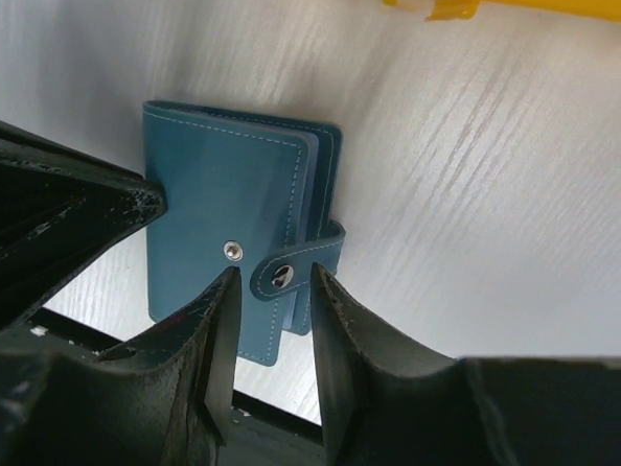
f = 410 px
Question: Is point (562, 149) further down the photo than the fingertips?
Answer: no

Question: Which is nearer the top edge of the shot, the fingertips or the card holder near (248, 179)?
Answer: the card holder near (248, 179)

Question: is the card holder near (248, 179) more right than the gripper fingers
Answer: no

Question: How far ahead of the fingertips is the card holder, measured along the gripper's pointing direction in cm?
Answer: 3.5 centimetres

